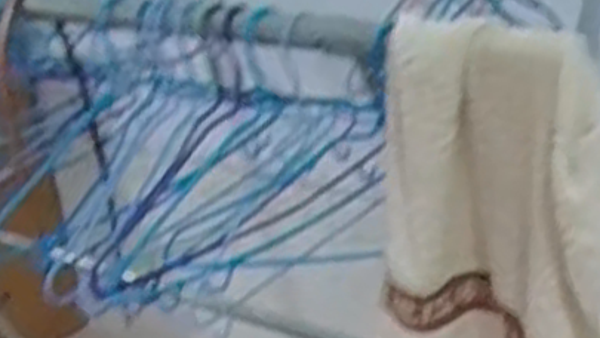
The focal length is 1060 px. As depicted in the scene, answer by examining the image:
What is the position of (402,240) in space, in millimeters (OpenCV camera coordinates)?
(94, 66, 969)

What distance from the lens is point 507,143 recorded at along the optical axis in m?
0.885

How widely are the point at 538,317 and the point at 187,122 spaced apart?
0.424 metres

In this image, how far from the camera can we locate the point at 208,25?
41.03 inches

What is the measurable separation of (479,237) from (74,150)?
2.132 feet

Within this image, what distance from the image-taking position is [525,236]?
2.929 feet

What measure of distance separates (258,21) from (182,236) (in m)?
0.266

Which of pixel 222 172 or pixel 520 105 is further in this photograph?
pixel 222 172

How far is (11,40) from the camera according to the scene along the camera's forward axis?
1.238 meters

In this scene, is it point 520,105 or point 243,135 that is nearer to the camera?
point 520,105

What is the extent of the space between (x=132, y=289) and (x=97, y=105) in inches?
12.73

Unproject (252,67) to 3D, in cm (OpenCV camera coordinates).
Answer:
(-4.6, -9.9, 105.9)

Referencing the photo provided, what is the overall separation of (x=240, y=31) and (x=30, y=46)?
0.366m

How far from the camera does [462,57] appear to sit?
873 millimetres

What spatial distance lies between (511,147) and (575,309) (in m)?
0.144

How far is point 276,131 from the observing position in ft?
3.917

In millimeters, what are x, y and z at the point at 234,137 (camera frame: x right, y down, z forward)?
(-70, -34, 1160)

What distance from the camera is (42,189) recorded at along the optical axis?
1.399 meters

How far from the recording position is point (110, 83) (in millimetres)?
1315

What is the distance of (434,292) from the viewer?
967 mm

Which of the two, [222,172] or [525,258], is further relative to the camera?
[222,172]
